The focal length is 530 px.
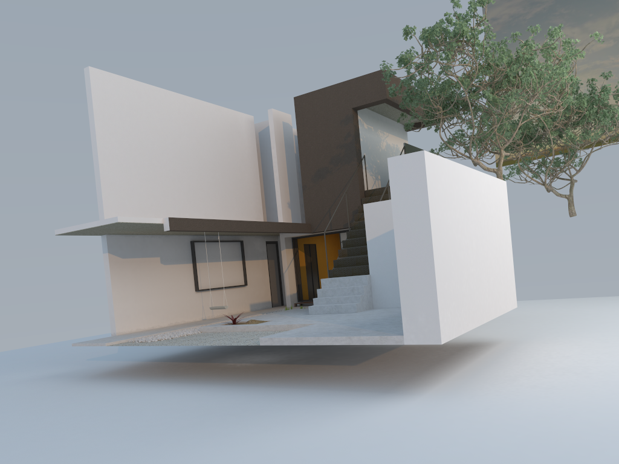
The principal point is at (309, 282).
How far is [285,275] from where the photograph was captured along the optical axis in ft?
51.3

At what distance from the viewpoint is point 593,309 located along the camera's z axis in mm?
13941

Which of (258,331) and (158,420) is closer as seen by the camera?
(158,420)

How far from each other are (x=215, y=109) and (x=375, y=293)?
283 inches

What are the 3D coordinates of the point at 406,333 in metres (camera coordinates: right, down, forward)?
(1.22, 0.65, 6.71)

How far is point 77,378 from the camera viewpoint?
417 inches

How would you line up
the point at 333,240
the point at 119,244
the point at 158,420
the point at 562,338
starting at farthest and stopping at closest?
the point at 333,240
the point at 119,244
the point at 562,338
the point at 158,420

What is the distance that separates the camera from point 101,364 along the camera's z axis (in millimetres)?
12276

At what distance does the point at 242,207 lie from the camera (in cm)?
1535

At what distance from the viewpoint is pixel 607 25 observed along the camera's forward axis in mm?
20283

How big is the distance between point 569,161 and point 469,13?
8074 mm

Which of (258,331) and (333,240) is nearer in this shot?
(258,331)

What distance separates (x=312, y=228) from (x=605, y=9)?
50.4 feet

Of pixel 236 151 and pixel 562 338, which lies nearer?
pixel 562 338

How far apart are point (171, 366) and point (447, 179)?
6.83 meters

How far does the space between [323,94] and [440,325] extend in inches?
376

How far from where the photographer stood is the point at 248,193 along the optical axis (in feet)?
51.2

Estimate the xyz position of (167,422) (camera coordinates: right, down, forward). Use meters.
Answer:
(-1.75, 1.71, 6.55)

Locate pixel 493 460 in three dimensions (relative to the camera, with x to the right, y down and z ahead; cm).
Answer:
(150, 145, 434)

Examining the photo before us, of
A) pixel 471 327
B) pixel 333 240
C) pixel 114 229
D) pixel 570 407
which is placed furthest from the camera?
pixel 333 240

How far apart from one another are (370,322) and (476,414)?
3248 millimetres

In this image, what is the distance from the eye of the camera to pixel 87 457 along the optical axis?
5.46 metres

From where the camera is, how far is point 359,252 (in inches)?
483
